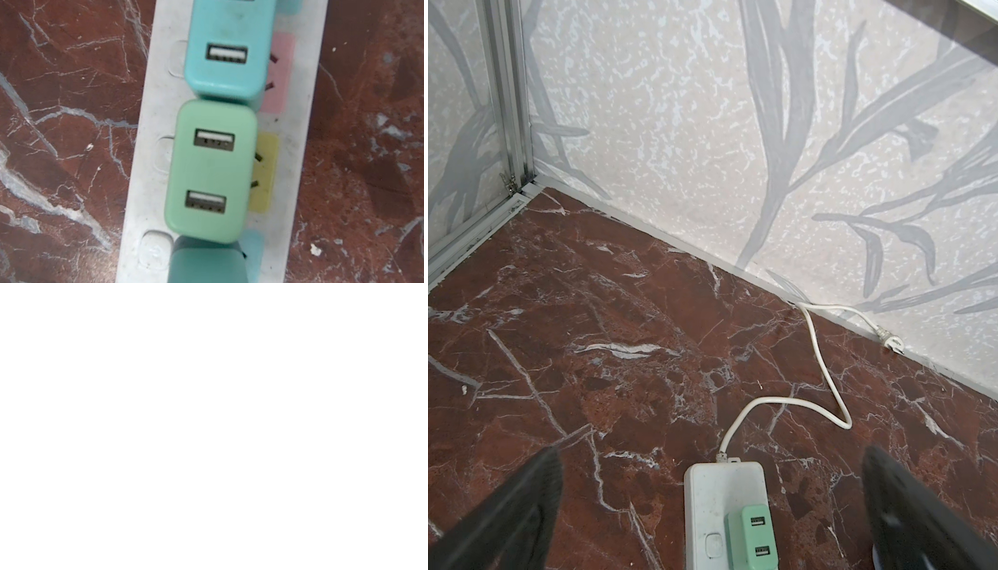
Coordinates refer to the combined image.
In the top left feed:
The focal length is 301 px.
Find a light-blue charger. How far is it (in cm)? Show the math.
Position in the image: (231, 22)
Endpoints: (190, 22), (272, 33)
Size in pixels = sqrt((272 - 190)^2 + (33 - 22)^2) = 83 px
Real size ≈ 2.5 cm
Depth = focal length * real size / size in pixels = 301 * 2.5 / 83 = 9.1 cm
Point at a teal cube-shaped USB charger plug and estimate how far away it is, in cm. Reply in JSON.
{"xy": [206, 280], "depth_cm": 9.0}
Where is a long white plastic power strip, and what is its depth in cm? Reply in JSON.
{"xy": [146, 198], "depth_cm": 14.2}
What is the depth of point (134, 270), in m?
0.14
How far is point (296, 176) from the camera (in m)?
0.13
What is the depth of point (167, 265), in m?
0.14
